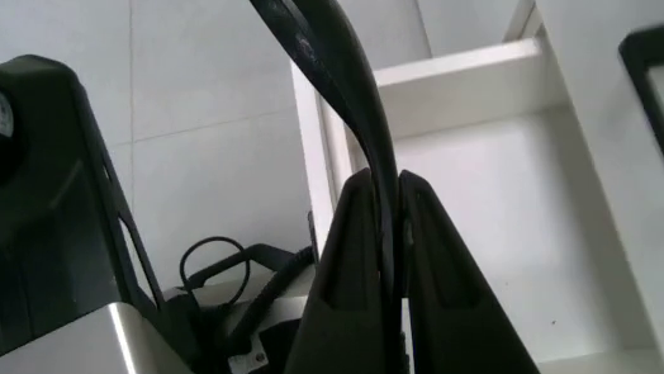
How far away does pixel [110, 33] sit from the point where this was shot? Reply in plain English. Its depth is about 45.1 inches.
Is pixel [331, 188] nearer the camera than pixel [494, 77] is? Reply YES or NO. YES
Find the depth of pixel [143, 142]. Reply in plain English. It's about 40.3 inches away.
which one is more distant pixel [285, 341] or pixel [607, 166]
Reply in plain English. I'd go with pixel [285, 341].
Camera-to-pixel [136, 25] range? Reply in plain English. Roughly 44.5 inches.
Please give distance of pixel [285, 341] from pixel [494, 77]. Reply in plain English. The distance is about 18.6 inches.
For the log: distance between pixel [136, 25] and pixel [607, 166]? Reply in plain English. I get 46.5 inches.
